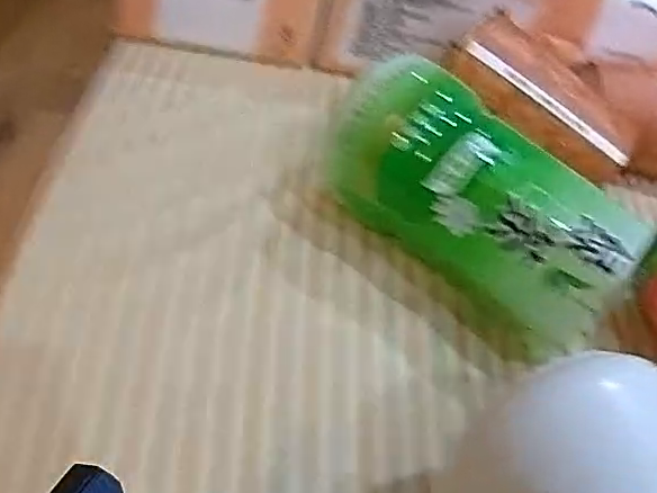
Would the green tea bottle at (422,163) need a longer hook than the white cup to pull it in to the camera?
a. no
b. yes
b

Relative to the green tea bottle at (422,163), does the white cup belong to the background or the foreground of the shot?
a. the background
b. the foreground
b

If a person described the green tea bottle at (422,163) as being to the left of the white cup here, did they get it right?
a. yes
b. no
a

With y growing downward, would a filter keeping objects whose y is smaller than the y of the white cup keep the green tea bottle at (422,163)?
a. yes
b. no
a

After a horizontal flip of the picture, would the white cup sit further to the left or right than the green tea bottle at (422,163)?
a. right
b. left
b

